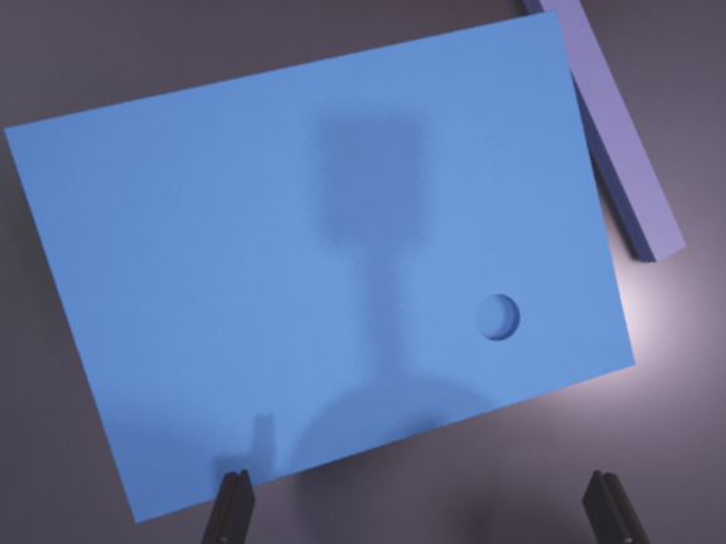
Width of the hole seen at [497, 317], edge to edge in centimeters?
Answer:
2 cm.
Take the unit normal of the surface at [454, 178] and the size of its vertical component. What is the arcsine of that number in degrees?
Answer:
90 deg.
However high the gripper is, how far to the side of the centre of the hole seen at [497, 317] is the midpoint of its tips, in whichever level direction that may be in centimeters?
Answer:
6 cm.
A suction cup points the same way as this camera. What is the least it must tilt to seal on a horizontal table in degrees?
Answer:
5 deg.
